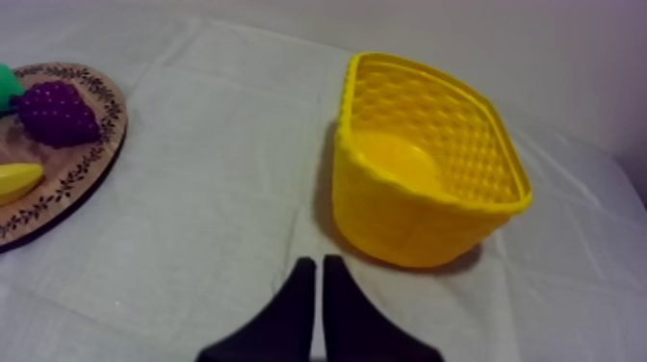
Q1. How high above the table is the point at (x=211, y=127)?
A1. 0.000 m.

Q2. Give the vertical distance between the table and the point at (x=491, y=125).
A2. 0.092 m.

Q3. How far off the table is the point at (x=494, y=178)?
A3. 0.067 m.

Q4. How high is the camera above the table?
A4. 0.266 m.

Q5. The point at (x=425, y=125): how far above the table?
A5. 0.035 m.

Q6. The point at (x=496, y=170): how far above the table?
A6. 0.072 m.

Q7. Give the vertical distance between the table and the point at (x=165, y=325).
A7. 0.000 m.

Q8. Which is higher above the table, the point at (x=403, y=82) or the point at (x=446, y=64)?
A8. The point at (x=403, y=82).

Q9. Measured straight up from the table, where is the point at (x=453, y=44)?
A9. 0.074 m.

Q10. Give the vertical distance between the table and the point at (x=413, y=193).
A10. 0.100 m.

